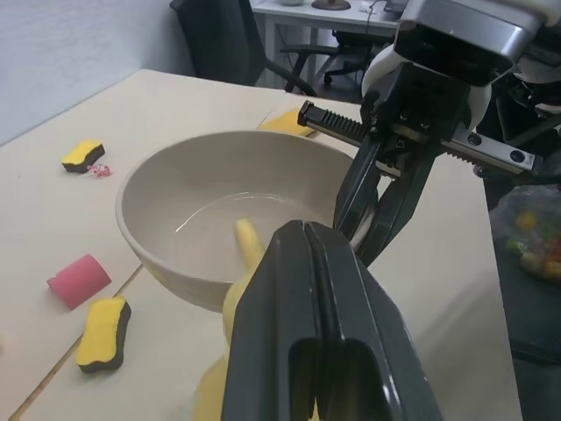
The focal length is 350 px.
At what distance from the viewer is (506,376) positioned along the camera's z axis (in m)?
0.328

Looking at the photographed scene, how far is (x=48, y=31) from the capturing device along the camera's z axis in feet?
2.259

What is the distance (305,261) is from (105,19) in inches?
37.18

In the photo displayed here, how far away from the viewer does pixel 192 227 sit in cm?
20.2

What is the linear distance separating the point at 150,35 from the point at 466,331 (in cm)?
97.2

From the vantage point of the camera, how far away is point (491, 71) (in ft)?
0.411

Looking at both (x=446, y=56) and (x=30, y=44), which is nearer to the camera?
(x=446, y=56)

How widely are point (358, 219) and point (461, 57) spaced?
7.3 centimetres

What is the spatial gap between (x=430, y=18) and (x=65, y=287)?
39.7 centimetres

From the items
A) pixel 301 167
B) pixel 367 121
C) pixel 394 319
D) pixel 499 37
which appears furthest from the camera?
pixel 301 167

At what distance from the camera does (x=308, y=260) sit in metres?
0.071

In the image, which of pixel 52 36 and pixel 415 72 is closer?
pixel 415 72

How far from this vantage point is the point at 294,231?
0.081 meters

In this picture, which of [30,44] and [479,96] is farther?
[30,44]

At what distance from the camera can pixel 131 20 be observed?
854 millimetres

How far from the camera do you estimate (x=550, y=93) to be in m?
0.212

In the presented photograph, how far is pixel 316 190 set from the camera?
21.7cm

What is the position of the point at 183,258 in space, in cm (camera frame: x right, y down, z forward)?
(-5.1, 2.5, 18.4)

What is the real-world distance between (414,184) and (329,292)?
10.6cm

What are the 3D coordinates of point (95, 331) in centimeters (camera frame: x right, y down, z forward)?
(-17.3, 11.4, 32.5)

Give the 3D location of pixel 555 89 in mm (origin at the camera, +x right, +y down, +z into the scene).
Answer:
(167, -73, 206)

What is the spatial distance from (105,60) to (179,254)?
82.2cm

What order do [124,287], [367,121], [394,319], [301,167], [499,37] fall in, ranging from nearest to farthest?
[394,319]
[499,37]
[367,121]
[301,167]
[124,287]
